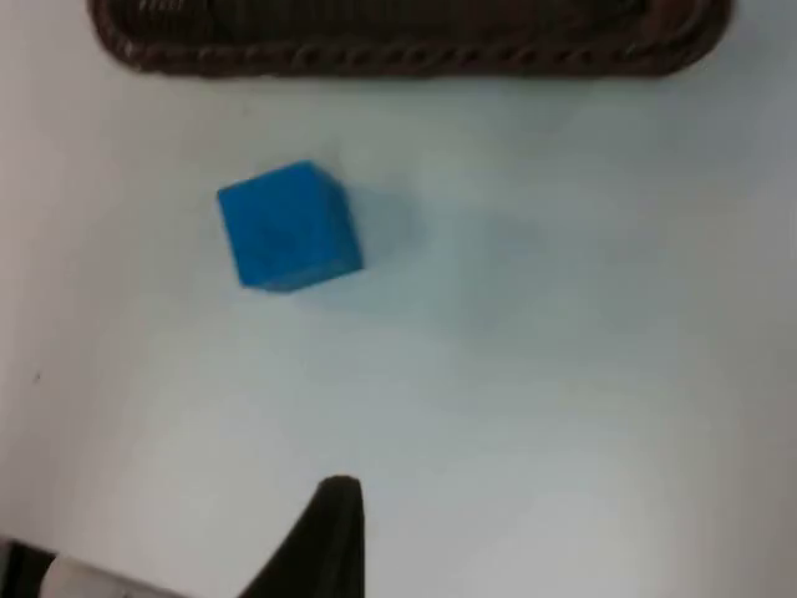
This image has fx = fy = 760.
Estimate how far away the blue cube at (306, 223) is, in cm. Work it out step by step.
Real size ≈ 6.1 cm
Edge pixels: (231, 243), (349, 212)
Size in pixels = √((349 - 231)² + (243 - 212)²) = 122 px
Depth = focal length · real size / size in pixels = 760 · 6.1 / 122 = 38.0 cm
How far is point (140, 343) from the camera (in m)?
0.42
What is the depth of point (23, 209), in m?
0.45
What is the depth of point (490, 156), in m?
0.37
